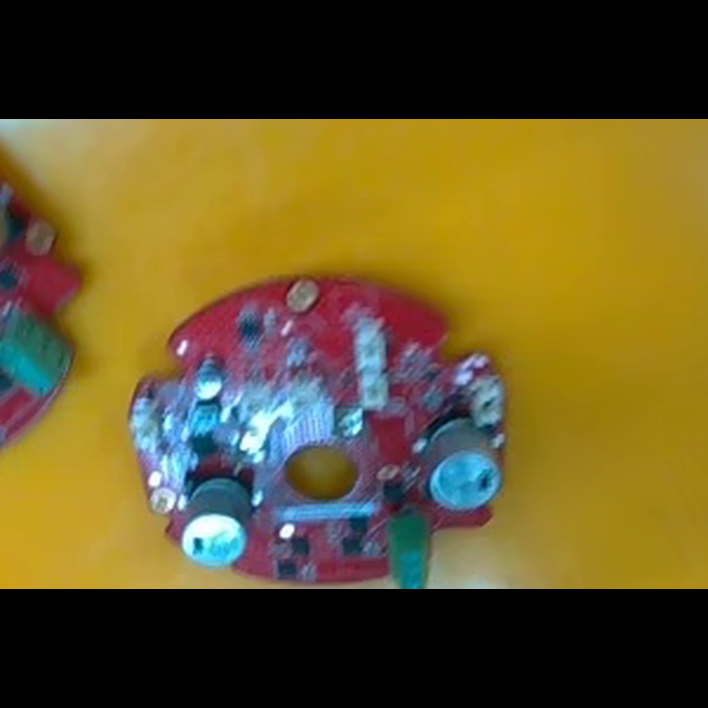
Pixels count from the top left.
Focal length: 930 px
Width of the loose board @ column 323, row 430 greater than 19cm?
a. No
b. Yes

a

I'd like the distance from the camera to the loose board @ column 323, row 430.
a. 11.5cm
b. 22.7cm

b

